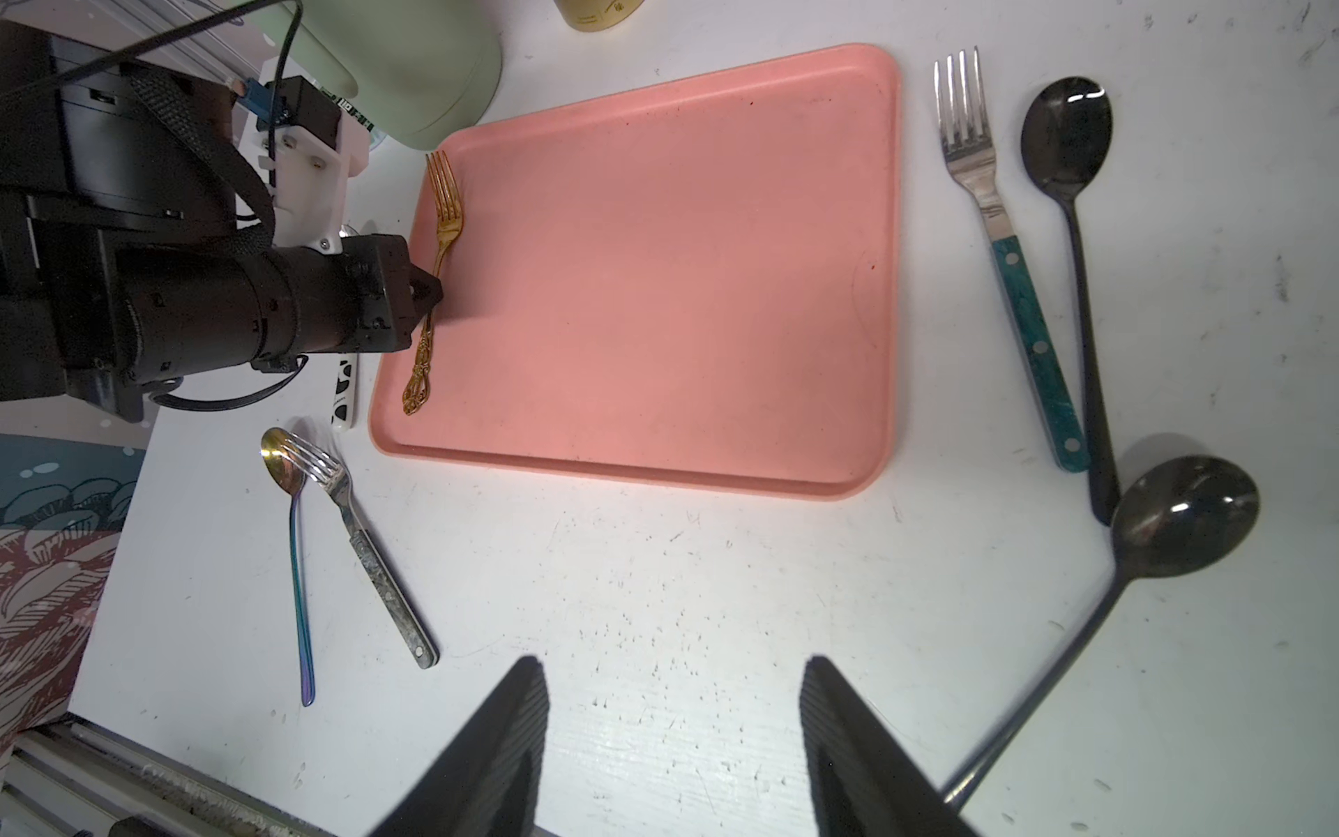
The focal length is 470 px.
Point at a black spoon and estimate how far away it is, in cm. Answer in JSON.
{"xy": [1067, 123], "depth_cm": 24.1}
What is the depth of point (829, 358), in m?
0.27
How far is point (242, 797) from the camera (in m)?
0.35
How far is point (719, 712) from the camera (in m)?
0.25
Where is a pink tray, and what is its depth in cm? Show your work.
Position in the image: (671, 266)
Opposite edges: (629, 478), (641, 89)
Size in pixels = sqrt((641 - 629)**2 + (478 - 89)**2) = 389 px
Actual size ~ 27.2 cm
Depth = focal length * actual size / size in pixels = 470 * 27.2 / 389 = 32.9 cm
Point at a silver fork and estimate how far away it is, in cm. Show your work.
Position in the image: (959, 94)
Opposite edges: (947, 57), (1061, 467)
Size in pixels = sqrt((1061 - 947)**2 + (467 - 57)**2) = 426 px
Actual size ~ 23.1 cm
Depth = focal length * actual size / size in pixels = 470 * 23.1 / 426 = 25.5 cm
